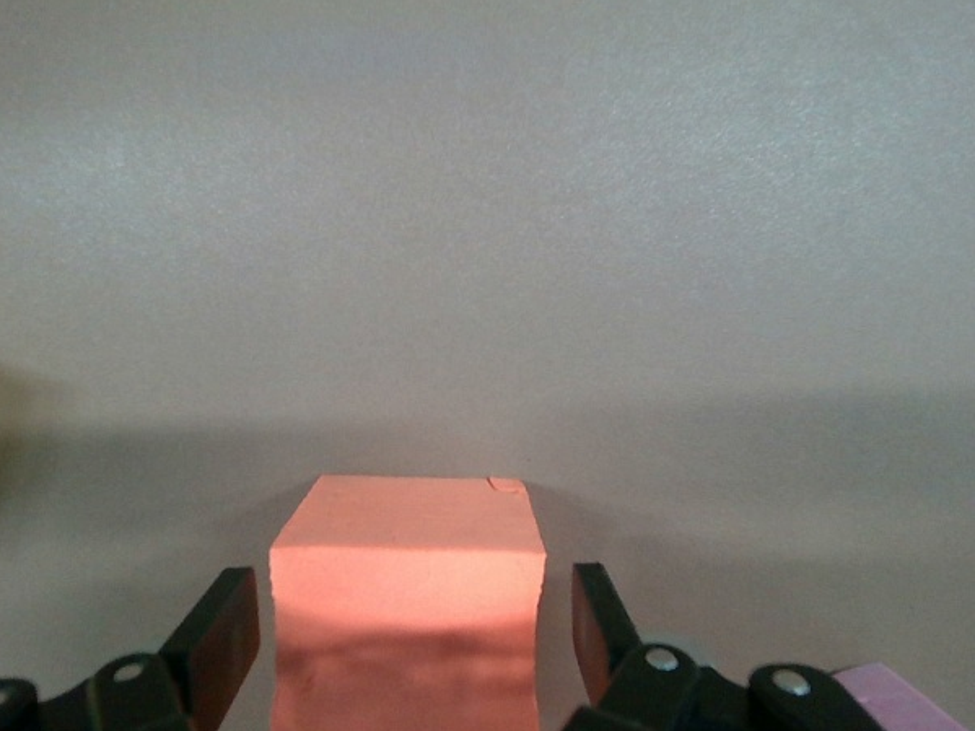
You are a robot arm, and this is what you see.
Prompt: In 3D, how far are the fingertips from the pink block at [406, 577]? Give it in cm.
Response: 2.5

